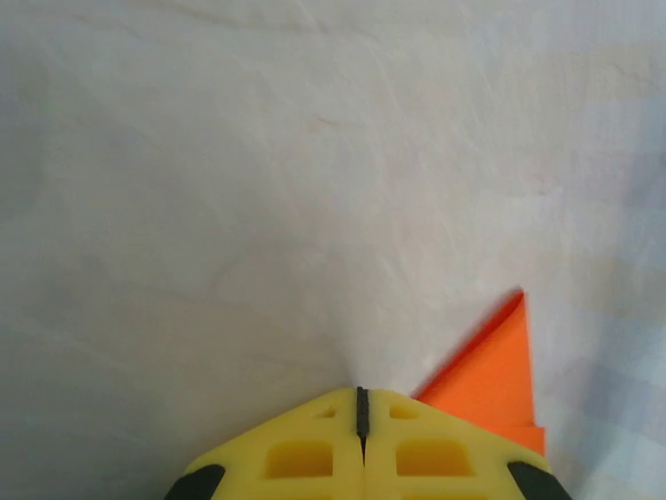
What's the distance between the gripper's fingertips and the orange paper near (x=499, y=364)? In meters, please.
0.059
